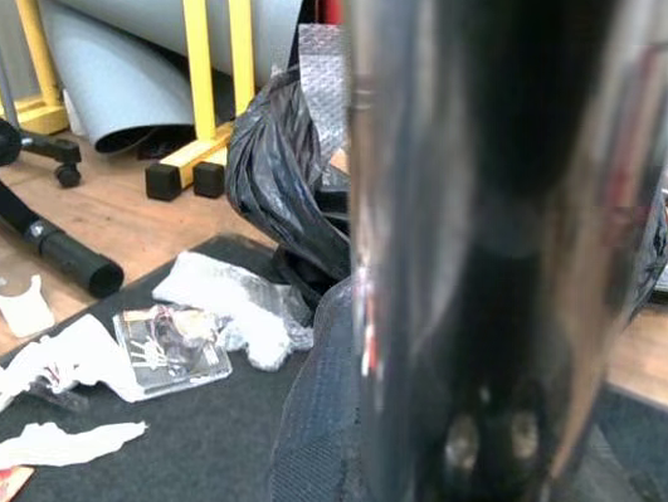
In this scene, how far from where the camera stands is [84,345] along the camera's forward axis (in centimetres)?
54.4

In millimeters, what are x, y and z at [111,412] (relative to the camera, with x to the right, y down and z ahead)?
(-219, 158, 507)

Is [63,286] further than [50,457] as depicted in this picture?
Yes

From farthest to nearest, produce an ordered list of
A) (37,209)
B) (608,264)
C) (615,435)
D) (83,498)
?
1. (37,209)
2. (615,435)
3. (83,498)
4. (608,264)

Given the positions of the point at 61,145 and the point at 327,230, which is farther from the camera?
the point at 61,145

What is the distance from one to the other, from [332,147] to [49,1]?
725 mm

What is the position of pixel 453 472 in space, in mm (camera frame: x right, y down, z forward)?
(14, 26, 59)

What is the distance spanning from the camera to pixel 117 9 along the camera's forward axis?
38.34 inches

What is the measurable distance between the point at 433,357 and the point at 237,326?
1.832ft

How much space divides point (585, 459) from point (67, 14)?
3.912 ft

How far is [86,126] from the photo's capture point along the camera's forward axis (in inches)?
39.26

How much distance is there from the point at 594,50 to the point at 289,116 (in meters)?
0.575

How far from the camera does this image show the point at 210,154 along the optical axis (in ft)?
3.323

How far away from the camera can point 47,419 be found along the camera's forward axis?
0.496m

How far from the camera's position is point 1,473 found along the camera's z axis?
43.9 cm

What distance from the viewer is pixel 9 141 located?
57.4 centimetres

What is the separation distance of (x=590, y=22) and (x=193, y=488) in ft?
1.575

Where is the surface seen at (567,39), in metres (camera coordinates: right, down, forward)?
(0.020, -0.018, 0.043)

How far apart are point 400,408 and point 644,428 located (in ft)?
1.924

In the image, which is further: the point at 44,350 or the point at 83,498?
the point at 44,350

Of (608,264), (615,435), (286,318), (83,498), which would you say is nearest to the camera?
(608,264)

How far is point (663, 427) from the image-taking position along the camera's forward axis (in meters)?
0.526

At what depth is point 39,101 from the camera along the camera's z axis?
1.180 metres
